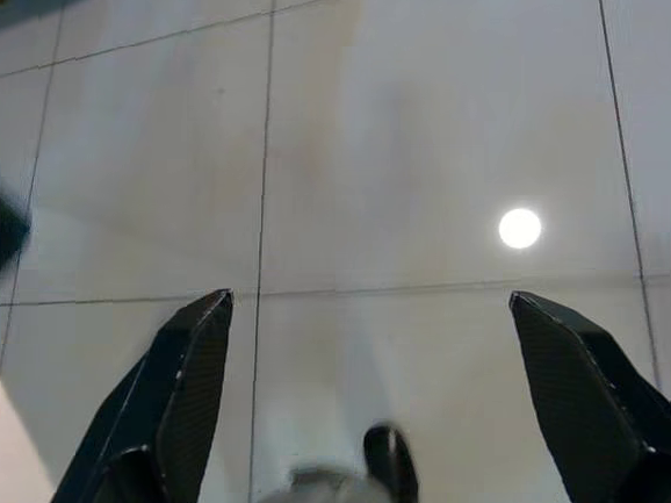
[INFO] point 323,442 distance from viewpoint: 701 mm
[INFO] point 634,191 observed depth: 656 mm
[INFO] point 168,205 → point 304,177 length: 270 mm
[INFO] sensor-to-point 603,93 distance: 699 mm
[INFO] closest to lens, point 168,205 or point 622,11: point 622,11
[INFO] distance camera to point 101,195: 934 mm
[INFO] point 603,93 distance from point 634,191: 159 mm
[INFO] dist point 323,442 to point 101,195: 641 mm
